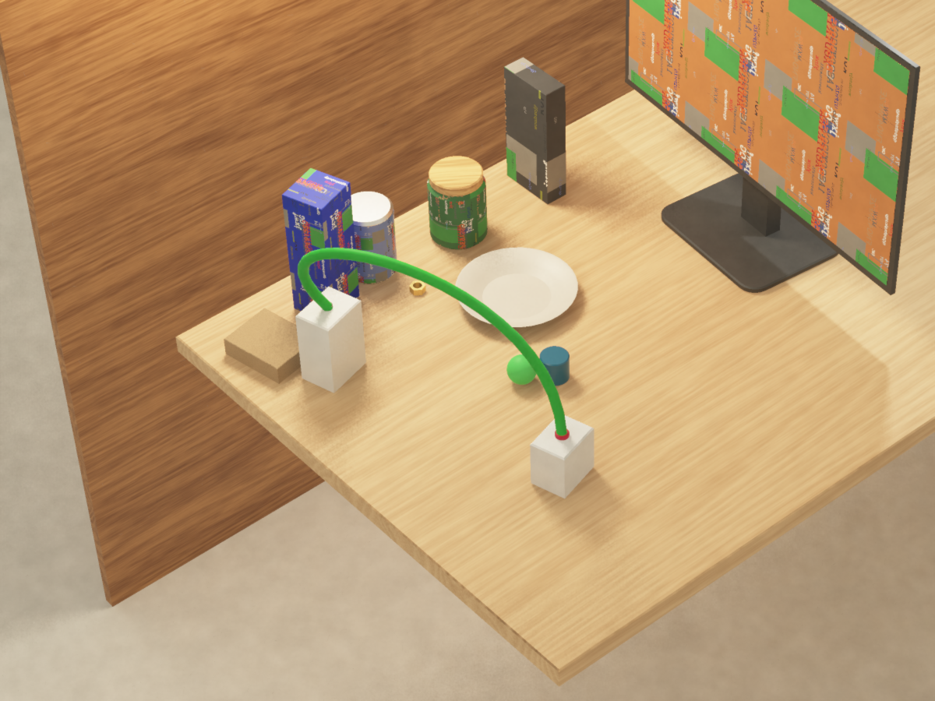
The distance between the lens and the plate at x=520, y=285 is 3.32 m.
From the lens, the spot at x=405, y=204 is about 3.97 m away.
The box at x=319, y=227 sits 3.17 m from the camera.
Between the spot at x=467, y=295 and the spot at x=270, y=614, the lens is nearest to the spot at x=467, y=295.
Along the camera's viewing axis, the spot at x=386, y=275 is 3.33 m out.
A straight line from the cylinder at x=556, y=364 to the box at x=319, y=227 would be 0.36 m long.
